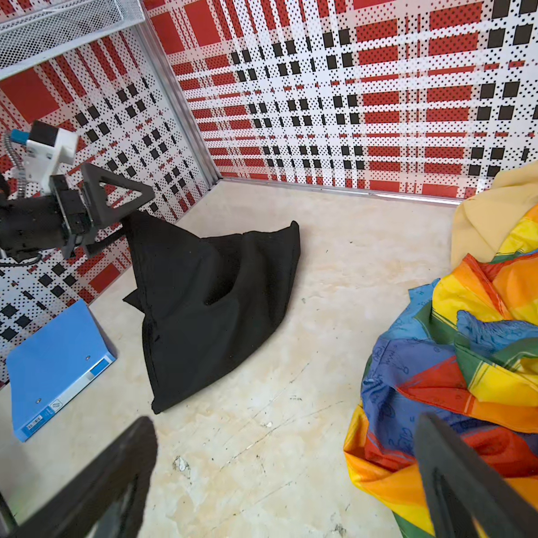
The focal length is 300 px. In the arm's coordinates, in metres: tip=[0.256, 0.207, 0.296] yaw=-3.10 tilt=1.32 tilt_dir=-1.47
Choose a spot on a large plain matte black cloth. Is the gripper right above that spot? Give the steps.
Large plain matte black cloth: at (213, 290)
Where the gripper would land: below the image
Gap right in the image ≈ -0.159 m
Gap up in the image ≈ 0.276 m
Image right, in the arm's axes = (cos(yaw), sin(yaw)) = (cos(-3.10), sin(-3.10)) = (-0.999, -0.042)
Image up, in the arm's axes = (-sin(yaw), cos(yaw)) = (0.042, -0.999)
Move = gap right × image right + gap up × image up = -0.159 × (-0.999, -0.042) + 0.276 × (0.042, -0.999) = (0.170, -0.269) m
New position = tip + move = (0.256, 0.207) + (0.170, -0.269) = (0.426, -0.062) m
Distance to move = √(0.170² + (-0.269)²) = 0.318 m
Lined up (within 0.02 m)? 0.318 ≥ 0.02, so no
